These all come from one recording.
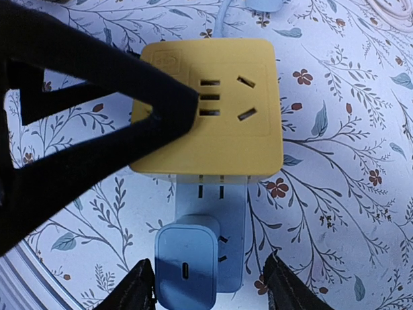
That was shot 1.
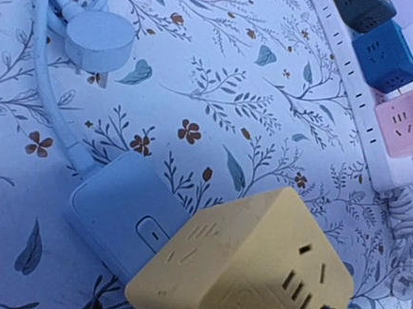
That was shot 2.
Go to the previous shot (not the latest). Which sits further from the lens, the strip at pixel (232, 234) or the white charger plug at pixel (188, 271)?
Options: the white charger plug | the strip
the strip

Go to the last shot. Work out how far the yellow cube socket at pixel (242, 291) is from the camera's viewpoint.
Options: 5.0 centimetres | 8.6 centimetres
8.6 centimetres

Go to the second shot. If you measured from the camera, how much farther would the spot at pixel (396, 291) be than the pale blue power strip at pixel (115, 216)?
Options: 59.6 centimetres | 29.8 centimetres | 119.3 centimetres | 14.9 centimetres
14.9 centimetres

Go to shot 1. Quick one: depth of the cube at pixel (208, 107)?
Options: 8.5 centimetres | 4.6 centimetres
8.5 centimetres

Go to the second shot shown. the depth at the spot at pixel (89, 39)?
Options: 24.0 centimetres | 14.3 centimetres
14.3 centimetres

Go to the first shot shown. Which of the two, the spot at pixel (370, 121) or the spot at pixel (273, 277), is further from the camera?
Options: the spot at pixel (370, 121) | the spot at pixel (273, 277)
the spot at pixel (370, 121)

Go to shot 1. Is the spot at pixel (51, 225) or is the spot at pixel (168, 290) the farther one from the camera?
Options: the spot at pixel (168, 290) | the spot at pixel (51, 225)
the spot at pixel (51, 225)

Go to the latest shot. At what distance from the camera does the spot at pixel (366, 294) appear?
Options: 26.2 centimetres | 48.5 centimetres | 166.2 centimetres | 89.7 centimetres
26.2 centimetres

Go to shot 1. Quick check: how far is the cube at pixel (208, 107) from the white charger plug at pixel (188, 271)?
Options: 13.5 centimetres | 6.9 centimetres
6.9 centimetres

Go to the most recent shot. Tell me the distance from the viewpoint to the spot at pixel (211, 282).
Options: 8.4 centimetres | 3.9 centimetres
8.4 centimetres

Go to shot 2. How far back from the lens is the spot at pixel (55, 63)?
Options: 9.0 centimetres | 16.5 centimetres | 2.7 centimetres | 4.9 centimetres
16.5 centimetres

